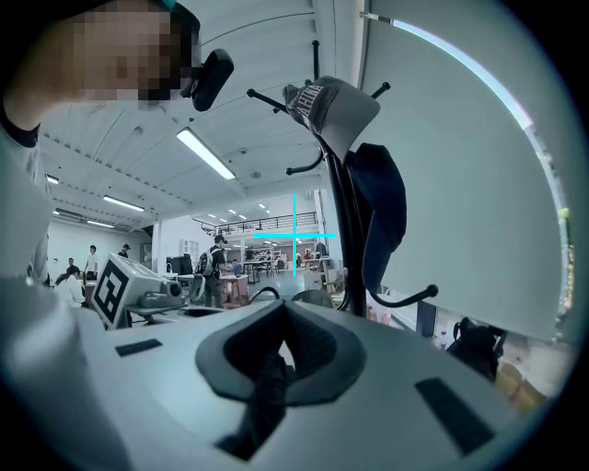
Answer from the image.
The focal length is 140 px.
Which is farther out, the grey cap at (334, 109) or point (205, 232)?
point (205, 232)
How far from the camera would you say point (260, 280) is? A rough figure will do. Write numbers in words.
eleven feet
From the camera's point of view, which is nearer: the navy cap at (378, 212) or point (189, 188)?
the navy cap at (378, 212)
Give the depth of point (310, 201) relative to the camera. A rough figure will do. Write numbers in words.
twelve feet
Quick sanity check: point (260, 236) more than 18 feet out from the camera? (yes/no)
no
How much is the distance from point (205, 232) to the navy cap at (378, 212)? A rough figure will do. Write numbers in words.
fifteen feet
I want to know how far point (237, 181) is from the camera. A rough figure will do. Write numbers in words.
nine feet
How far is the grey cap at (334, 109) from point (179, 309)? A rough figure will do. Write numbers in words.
one foot
